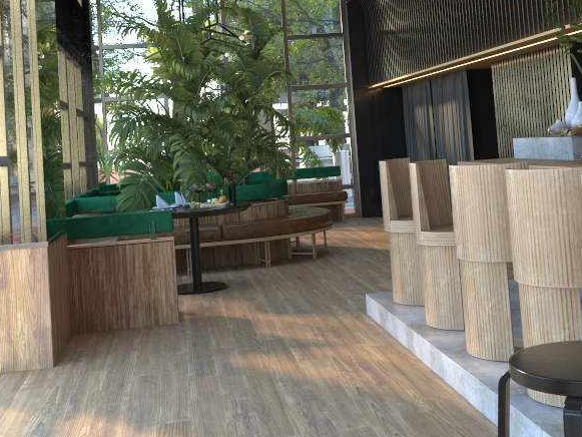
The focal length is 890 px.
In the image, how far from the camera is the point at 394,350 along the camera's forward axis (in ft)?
18.2

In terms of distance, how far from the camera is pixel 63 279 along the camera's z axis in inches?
253

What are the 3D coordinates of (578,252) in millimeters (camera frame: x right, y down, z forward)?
(1154, 131, 3619)

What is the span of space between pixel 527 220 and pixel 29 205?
326 centimetres

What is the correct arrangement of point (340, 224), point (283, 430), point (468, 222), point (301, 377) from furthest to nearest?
point (340, 224)
point (301, 377)
point (468, 222)
point (283, 430)

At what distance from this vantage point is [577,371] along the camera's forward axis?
2.24 m

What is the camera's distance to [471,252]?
4.54 meters

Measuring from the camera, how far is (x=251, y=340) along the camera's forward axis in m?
6.11

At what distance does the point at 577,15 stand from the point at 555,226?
3.63m

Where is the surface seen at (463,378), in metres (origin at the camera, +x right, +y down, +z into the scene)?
(0.84, 0.76, 4.47)

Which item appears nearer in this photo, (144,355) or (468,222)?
(468,222)

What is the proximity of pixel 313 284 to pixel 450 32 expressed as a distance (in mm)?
3468

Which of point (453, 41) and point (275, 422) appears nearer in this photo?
point (275, 422)

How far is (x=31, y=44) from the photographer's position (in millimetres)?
5583

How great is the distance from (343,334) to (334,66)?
866 centimetres

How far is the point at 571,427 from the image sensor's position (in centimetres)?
214

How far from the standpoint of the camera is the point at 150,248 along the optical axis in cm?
678

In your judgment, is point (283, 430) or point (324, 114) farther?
point (324, 114)

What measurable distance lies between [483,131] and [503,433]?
29.5 ft

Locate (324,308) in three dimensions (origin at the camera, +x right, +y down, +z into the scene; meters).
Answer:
(0.26, 0.68, 7.02)

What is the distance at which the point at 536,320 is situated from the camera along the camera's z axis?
12.5 feet

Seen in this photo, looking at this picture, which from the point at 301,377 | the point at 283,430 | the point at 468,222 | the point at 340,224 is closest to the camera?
the point at 283,430

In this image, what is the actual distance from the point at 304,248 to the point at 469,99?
2.77m
